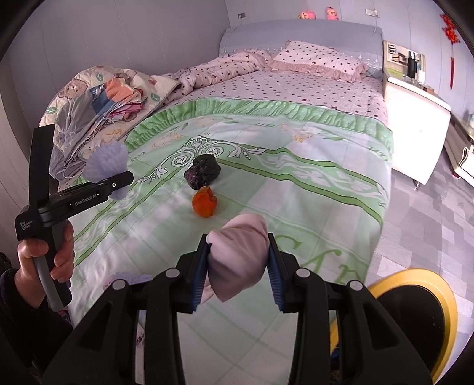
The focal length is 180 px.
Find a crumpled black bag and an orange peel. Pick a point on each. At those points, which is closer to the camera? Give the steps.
Crumpled black bag: pixel (203, 171), depth ≈ 36.0 cm
Orange peel: pixel (204, 201), depth ≈ 31.3 cm
Depths: 31.3 < 36.0
Closer to the camera: orange peel
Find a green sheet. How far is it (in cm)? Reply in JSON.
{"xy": [296, 184], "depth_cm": 33.4}
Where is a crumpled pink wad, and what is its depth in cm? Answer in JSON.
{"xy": [237, 261], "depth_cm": 9.6}
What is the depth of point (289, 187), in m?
0.332
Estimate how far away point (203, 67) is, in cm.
146.4
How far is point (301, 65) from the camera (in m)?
1.159
